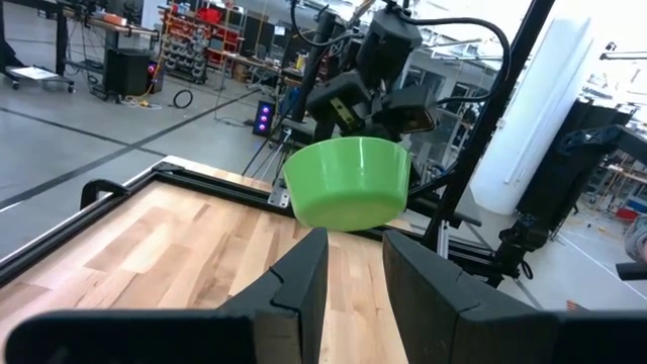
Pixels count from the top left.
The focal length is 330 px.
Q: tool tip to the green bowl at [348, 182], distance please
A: 10.4 cm
